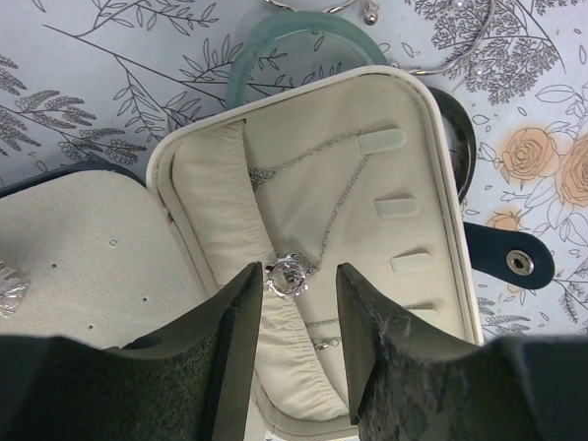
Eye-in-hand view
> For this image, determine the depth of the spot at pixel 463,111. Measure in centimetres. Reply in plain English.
In this image, the depth of the spot at pixel 463,111 is roughly 16.6cm.
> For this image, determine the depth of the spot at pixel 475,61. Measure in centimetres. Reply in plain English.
The estimated depth of the spot at pixel 475,61 from the camera is 17.3cm.
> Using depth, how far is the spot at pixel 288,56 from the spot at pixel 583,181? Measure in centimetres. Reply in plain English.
The spot at pixel 288,56 and the spot at pixel 583,181 sit about 16.8cm from each other.
